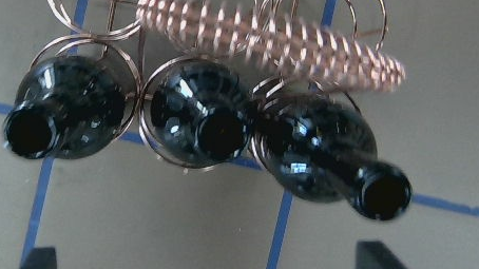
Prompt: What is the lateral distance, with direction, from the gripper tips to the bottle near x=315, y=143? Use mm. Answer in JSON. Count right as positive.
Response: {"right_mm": 81}

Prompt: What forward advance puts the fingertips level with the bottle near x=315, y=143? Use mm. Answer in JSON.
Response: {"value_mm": 147}

